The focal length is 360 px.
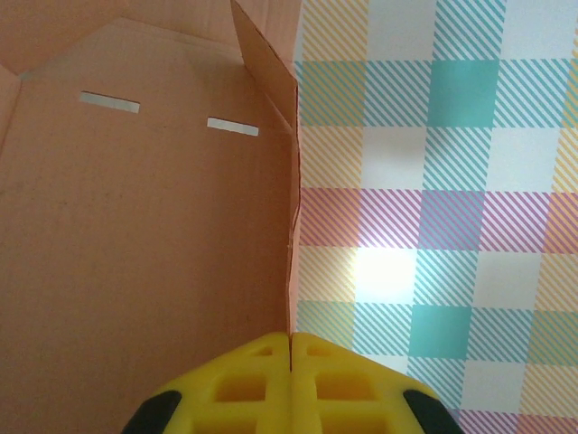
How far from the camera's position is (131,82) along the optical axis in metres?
0.116

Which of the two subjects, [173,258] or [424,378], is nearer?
[173,258]

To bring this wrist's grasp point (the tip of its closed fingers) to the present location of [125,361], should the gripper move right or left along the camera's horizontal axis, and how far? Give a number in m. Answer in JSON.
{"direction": "left", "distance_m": 0.048}

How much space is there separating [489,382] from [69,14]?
2.191 feet

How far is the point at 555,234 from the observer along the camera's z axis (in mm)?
498

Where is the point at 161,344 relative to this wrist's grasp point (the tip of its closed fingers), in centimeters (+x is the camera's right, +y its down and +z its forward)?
(-3.8, 0.2, 1.2)

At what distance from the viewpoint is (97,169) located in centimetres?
10.8

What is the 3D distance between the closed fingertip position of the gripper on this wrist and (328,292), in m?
0.465

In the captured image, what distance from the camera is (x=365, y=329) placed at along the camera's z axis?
0.553m

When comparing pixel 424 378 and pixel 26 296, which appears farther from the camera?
pixel 424 378

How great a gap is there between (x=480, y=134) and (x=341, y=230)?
0.755 ft

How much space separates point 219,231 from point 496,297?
0.542 m

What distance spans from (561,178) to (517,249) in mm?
111

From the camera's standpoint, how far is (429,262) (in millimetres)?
524

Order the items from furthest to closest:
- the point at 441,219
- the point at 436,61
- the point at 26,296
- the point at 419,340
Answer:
the point at 419,340
the point at 441,219
the point at 436,61
the point at 26,296

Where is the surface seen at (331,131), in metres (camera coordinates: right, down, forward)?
(0.066, -0.122, 0.499)

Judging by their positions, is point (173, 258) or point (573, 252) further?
point (573, 252)

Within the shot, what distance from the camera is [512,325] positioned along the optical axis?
0.529 meters

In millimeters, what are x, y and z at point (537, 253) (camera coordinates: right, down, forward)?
(364, 51, 506)

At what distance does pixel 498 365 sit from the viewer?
1.782ft

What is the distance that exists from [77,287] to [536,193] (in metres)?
0.568

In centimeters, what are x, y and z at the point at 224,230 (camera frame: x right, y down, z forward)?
(-1.9, 0.4, 11.4)

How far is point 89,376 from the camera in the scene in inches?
3.93

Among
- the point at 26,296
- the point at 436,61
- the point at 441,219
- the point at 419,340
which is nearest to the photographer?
the point at 26,296

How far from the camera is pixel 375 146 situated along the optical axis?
499 millimetres

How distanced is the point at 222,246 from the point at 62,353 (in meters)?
0.053

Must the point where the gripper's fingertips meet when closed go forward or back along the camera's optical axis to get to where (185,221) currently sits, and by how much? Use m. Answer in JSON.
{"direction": "forward", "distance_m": 0.019}
